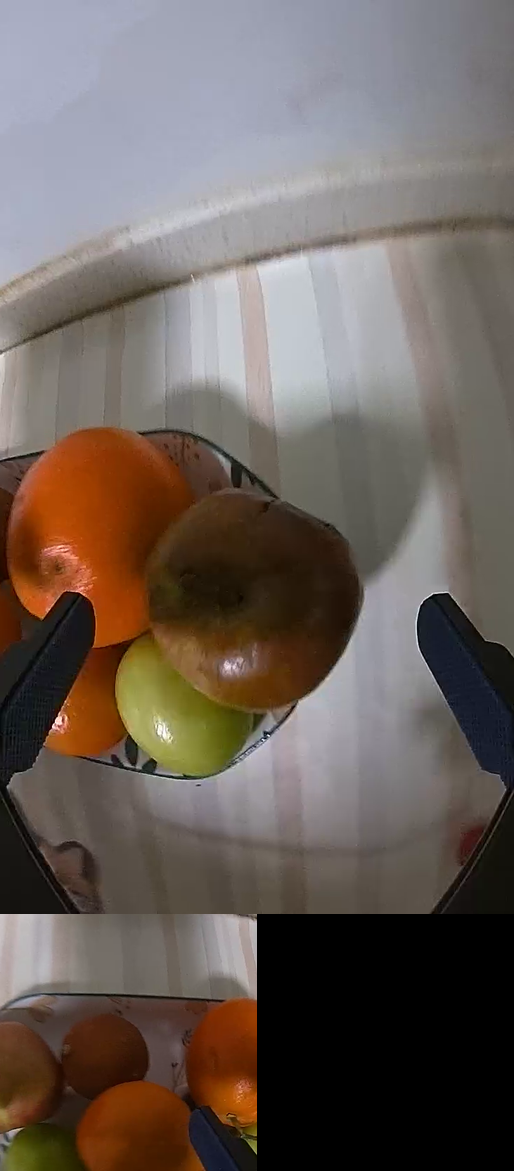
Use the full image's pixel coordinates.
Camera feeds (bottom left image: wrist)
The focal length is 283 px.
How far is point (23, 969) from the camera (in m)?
0.220
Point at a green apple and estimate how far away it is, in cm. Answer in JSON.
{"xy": [47, 1167], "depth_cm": 14.4}
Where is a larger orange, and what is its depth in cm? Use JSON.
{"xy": [238, 1058], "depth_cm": 14.2}
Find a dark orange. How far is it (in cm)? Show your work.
Position in the image: (105, 1054)
Endpoints: (62, 1069), (143, 1037)
Apparent span = sqrt((143 - 62)^2 + (1069 - 1037)^2) = 87 px
Real span: about 5.2 cm
Distance = focal length * real span / apparent span = 283 * 5.2 / 87 = 16.9 cm
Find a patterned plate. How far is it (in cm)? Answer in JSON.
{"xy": [123, 1006], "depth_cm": 19.6}
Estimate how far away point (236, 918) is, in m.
0.242
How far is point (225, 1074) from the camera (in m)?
0.146
